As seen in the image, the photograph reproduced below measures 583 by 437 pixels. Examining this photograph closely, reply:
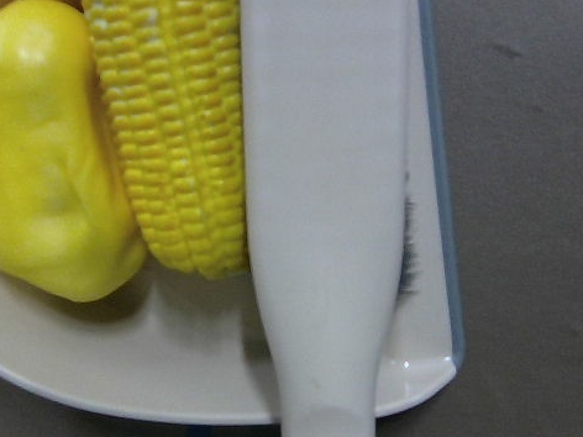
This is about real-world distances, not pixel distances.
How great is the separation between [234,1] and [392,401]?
0.132 m

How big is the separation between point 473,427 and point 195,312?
0.104 meters

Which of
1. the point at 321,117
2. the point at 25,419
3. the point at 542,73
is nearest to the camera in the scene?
the point at 321,117

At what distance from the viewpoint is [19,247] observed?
0.526 ft

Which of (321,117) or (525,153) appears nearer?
(321,117)

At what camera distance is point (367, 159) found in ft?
0.395

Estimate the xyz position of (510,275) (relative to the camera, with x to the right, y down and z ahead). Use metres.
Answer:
(0.073, 0.019, 0.191)

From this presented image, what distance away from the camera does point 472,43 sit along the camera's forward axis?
18.9 centimetres

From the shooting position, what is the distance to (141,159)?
0.150 m

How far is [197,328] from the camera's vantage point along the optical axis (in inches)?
7.95

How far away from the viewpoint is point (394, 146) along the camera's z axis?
121 millimetres

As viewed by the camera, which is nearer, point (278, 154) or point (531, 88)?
point (278, 154)

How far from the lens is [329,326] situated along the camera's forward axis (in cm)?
12.1

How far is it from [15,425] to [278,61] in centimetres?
19.9

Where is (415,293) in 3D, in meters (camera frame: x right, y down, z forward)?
(0.042, 0.025, 0.194)

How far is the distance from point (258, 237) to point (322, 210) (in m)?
0.015

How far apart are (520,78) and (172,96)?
0.114m

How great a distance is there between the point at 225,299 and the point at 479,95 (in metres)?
0.110

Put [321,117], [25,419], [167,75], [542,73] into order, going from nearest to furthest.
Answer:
[321,117]
[167,75]
[542,73]
[25,419]

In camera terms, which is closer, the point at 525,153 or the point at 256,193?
the point at 256,193

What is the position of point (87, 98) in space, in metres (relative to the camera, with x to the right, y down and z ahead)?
(-0.055, -0.032, 0.153)

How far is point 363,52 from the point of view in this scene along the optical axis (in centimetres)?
11.8

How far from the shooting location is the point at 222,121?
142 millimetres
